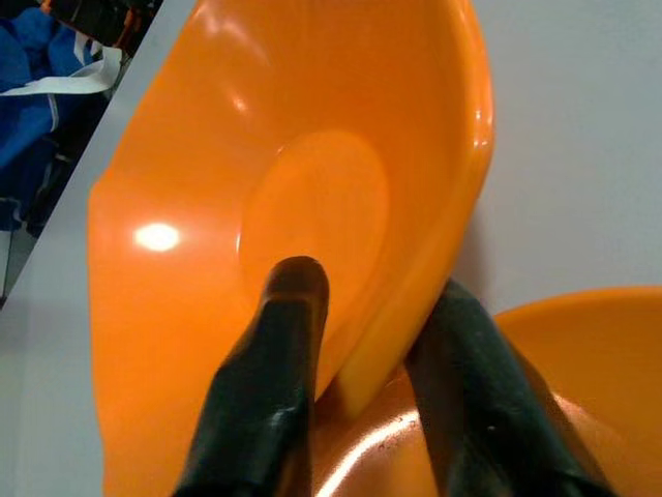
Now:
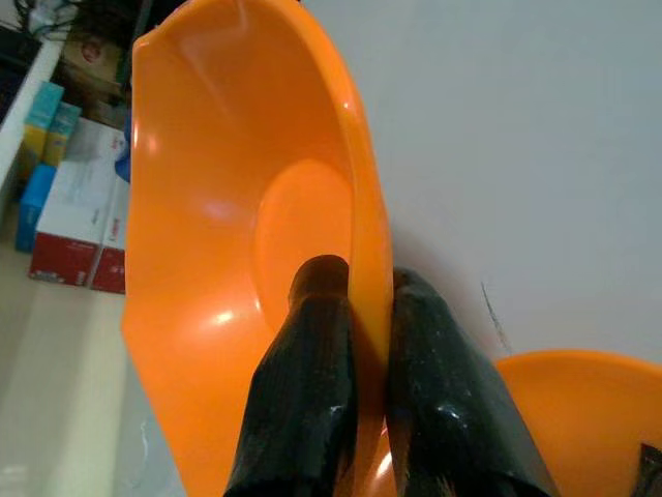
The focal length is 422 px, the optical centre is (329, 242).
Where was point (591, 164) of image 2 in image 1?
[550, 111]
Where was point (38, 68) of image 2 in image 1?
out of view
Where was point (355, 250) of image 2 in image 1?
moved
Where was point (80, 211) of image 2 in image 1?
out of view
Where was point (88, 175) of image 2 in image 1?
out of view
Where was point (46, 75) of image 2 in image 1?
out of view
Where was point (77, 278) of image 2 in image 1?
out of view
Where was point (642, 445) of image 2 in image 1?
out of view
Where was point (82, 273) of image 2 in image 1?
out of view
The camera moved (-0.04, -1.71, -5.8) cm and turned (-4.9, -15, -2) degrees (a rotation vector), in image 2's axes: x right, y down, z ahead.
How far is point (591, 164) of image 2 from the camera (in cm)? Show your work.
Same point in image 1: (550, 111)
Lens distortion: small
With the camera's turn undone = (550, 111) rotated by (4.9, 15, 2) degrees = (737, 49)
Parallax in x = 737 − 591 = 146 px
Pixels from centre = 737 − 329 = 408 px
Depth = (focal length × move right − pixels from centre × move ahead) ÷ parallax = (422 × (-0.04) − 408 × (-5.8)) ÷ 146 = (-16.88 − (-2366.4)) ÷ 146 = 2349.52 ÷ 146 = 16.1 cm
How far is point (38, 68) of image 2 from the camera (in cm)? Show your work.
Same point in image 1: out of view, so can't triangulate
Depth by eye ≈ 91.8 cm
